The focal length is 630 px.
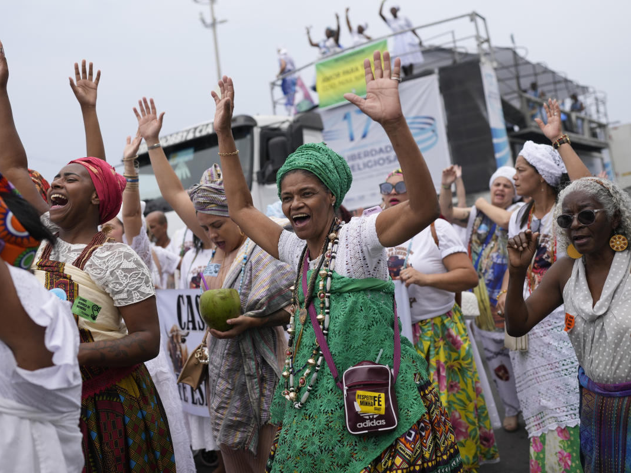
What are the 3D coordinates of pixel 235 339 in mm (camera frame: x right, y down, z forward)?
(-468, 601, 3693)

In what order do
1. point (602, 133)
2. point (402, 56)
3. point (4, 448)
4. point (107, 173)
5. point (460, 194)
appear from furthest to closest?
point (602, 133)
point (402, 56)
point (460, 194)
point (107, 173)
point (4, 448)

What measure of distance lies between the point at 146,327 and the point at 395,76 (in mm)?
1423

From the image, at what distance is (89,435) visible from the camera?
249 centimetres

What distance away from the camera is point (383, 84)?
92.5 inches

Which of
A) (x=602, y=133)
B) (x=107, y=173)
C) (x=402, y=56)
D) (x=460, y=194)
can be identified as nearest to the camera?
(x=107, y=173)

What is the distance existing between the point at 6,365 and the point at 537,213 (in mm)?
3685

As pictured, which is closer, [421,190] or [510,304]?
[421,190]

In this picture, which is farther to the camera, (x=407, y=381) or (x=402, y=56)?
(x=402, y=56)

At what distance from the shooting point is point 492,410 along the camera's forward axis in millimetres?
4907

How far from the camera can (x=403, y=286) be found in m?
4.33

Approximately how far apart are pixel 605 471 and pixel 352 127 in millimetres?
13197

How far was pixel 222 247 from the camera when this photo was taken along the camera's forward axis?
4.02 m

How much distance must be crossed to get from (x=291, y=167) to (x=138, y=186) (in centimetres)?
161

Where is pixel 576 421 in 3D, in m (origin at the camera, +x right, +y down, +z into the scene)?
(1.58, 1.12, 3.85)

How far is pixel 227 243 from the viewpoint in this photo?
13.0 ft

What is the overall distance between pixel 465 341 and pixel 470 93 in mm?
11087

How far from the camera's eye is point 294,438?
2509 mm

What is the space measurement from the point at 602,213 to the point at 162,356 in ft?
9.32

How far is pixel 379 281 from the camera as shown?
2584mm

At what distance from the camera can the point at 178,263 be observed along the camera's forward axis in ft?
21.0

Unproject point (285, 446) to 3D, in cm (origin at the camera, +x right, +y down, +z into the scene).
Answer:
(-12, 84, 254)

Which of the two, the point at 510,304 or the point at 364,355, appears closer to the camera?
the point at 364,355
